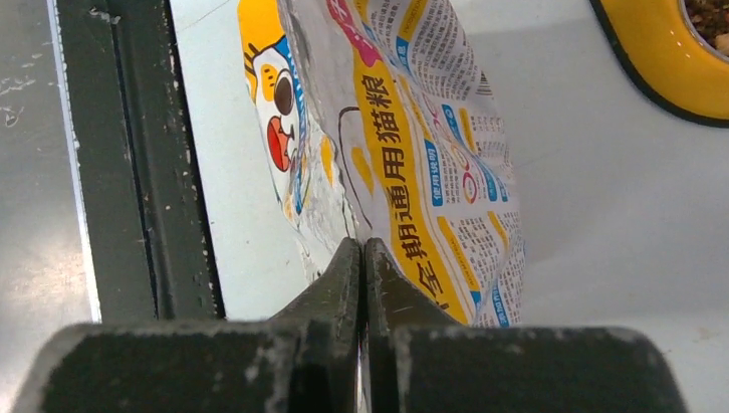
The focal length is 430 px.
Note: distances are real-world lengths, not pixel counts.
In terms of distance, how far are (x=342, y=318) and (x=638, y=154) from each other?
0.425m

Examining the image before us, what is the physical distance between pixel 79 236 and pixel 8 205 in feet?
0.295

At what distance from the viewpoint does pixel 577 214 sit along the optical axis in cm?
40.7

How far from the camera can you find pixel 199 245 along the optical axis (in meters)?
0.432

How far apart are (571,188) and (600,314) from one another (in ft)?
0.390

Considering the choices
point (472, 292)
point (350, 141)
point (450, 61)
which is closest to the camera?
point (350, 141)

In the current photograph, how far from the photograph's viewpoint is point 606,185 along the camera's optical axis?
0.407 meters

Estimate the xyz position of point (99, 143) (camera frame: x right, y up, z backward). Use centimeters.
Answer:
(-27.7, 6.6, -44.7)

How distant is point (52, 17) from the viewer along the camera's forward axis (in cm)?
46.3

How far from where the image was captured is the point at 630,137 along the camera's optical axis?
0.408m

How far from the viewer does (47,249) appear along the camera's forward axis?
1.464ft

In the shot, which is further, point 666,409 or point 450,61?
point 450,61

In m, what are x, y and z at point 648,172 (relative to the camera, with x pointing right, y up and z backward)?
(0.268, 0.032, -0.405)

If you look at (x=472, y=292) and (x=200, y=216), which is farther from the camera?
(x=200, y=216)

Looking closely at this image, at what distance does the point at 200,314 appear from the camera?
0.427 metres

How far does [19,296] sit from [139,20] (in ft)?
1.034

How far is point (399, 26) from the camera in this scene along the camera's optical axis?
253mm

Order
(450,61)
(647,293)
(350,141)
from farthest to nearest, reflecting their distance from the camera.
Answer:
(647,293) > (450,61) > (350,141)

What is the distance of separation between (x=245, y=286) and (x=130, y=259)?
12.2cm

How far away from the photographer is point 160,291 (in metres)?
0.430

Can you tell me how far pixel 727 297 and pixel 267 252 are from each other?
1.409 feet

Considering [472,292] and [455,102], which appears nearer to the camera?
[472,292]

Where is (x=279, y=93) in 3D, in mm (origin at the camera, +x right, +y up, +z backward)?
(-52, 69, -261)
